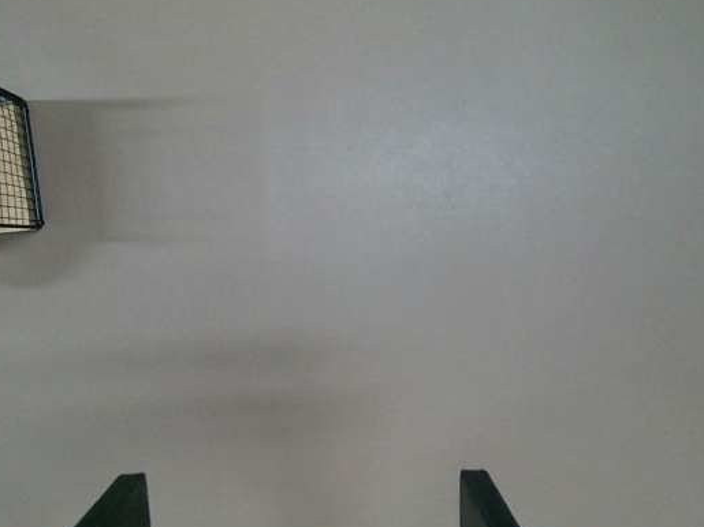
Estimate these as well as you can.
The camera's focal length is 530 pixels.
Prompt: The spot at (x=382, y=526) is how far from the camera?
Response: Estimated at 67.9 cm.

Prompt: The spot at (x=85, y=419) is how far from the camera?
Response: Estimated at 66.4 cm.

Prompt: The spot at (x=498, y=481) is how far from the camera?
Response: Estimated at 67.9 cm.

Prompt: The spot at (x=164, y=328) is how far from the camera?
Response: Estimated at 66.0 cm.

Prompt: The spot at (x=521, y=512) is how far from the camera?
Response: Estimated at 68.2 cm.

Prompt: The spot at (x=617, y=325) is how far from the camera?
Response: Estimated at 67.1 cm.

